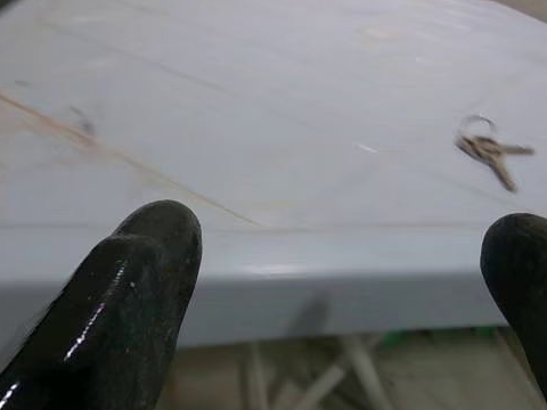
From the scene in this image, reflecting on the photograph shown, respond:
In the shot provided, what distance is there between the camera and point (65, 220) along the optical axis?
21.5 cm

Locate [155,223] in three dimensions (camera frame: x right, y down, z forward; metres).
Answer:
(-0.022, 0.004, 0.091)

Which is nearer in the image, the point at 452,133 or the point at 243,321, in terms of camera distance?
the point at 243,321

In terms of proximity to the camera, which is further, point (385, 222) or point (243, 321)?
point (385, 222)

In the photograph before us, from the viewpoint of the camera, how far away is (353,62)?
453 mm

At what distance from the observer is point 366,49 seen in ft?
1.632

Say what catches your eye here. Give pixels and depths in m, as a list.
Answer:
- keys (488, 150): 0.320 m

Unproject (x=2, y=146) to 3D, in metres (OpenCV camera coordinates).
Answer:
(-0.143, -0.031, 0.256)

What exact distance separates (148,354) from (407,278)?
155 millimetres

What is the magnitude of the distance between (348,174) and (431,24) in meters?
0.508

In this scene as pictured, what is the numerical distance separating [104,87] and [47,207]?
0.460 ft

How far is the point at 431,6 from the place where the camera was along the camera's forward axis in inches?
30.86

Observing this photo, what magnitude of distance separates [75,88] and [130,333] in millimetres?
297

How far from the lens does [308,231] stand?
225 millimetres

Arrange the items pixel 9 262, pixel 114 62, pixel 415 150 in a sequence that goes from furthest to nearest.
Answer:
pixel 114 62
pixel 415 150
pixel 9 262

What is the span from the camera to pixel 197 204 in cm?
23.5

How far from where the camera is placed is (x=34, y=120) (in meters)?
0.282

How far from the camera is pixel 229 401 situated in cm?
91.1
